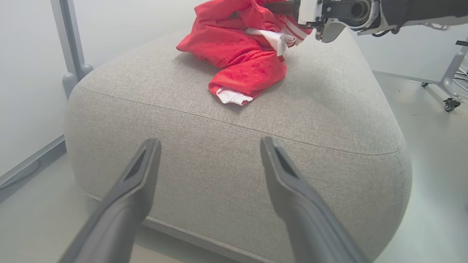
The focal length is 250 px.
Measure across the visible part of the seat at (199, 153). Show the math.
True size ≈ 53.9 cm
Opposite edges: (67, 151), (409, 157)
Size in the image = √((409 - 67)² + (157 - 151)²) = 342 px
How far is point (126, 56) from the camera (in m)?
0.481
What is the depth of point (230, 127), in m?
0.333
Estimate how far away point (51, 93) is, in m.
0.655
